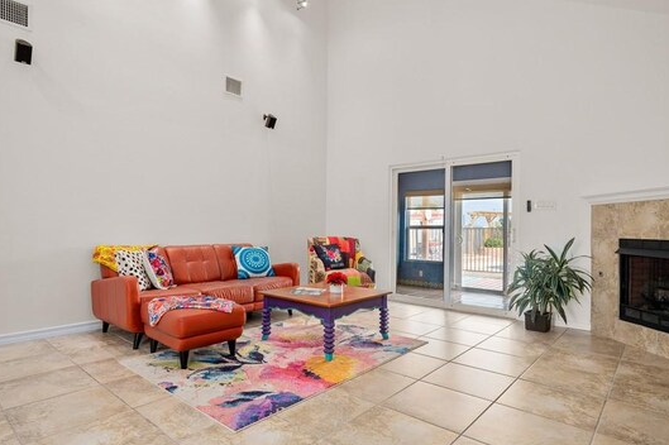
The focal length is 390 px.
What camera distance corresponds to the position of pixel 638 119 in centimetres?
408

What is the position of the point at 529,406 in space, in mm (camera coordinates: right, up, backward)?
(1220, -1153, -2455)

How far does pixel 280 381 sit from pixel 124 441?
1065 millimetres

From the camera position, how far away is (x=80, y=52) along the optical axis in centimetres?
416

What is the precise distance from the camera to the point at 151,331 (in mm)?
3316

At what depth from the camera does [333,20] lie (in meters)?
7.05

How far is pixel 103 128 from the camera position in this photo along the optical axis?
4.32 metres

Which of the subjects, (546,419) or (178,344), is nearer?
(546,419)

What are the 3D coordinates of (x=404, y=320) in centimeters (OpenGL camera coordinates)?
(84, -119, -476)

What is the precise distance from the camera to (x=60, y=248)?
3.98 meters

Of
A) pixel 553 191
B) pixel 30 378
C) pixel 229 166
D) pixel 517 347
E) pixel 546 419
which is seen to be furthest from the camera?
pixel 229 166

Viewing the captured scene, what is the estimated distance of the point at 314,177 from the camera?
676cm

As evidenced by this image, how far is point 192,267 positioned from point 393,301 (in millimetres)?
2994

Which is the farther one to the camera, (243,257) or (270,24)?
(270,24)

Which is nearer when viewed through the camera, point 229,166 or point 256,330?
point 256,330

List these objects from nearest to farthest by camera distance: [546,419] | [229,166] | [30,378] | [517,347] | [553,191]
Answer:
[546,419] < [30,378] < [517,347] < [553,191] < [229,166]

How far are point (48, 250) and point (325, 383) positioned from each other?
315cm

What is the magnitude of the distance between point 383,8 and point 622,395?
5984mm

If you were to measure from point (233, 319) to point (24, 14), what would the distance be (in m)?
3.58

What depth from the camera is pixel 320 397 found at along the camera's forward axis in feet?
8.33

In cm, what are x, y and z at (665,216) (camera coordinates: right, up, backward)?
(298, 5, -356)

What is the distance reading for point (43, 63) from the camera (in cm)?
392

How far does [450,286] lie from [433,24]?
3784mm
